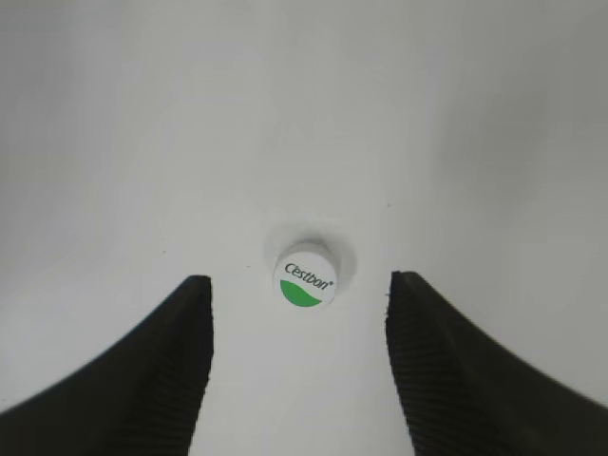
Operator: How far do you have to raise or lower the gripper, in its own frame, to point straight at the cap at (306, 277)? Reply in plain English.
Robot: The up/down move of the end effector in its own frame that lines it up with the cap at (306, 277) is 22 mm down.
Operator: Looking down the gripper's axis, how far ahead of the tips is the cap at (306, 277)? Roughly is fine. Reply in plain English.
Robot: Ignoring sideways offset, the cap at (306, 277) is ahead of the fingertips along the gripper's pointing direction by 49 mm.
